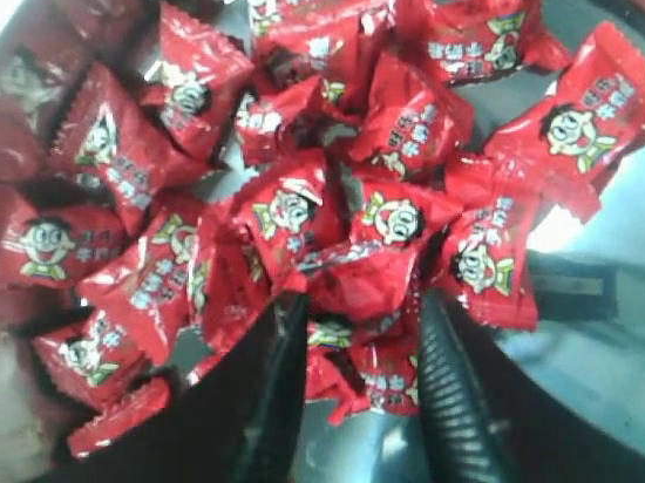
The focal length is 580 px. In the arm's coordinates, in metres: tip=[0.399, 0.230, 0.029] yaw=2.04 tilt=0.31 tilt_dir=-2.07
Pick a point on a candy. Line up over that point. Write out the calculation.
Candy: at (51, 247)
Where the gripper would land: (376, 309)
Gap right in the picture ≈ -0.085 m
Gap up in the picture ≈ 0.009 m
Picture right, in the arm's axes = (cos(yaw), sin(yaw)) = (cos(2.04), sin(2.04)) = (-0.452, 0.892)
Picture up, in the arm's axes = (-sin(yaw), cos(yaw)) = (-0.892, -0.452)
Move = gap right × picture right + gap up × picture up = -0.085 × (-0.452, 0.892) + 0.009 × (-0.892, -0.452) = (0.030, -0.080) m
Goal = tip + move = (0.399, 0.230) + (0.030, -0.080) = (0.429, 0.150) m
Length of the move = √(0.030² + (-0.080)²) = 0.085 m
Lined up already (within 0.02 m)? 0.085 ≥ 0.02, so no
